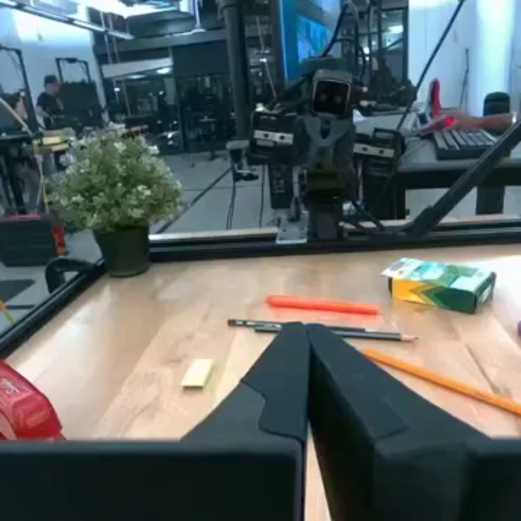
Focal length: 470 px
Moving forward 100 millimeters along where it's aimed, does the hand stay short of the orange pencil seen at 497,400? yep
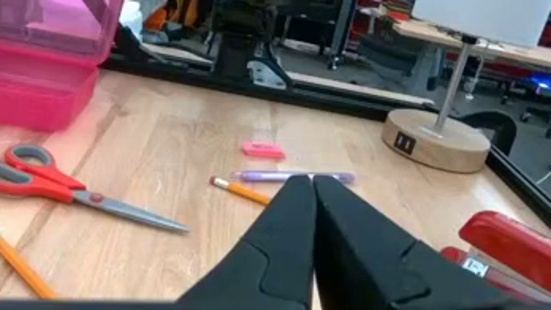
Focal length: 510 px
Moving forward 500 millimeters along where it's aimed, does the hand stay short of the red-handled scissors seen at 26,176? nope
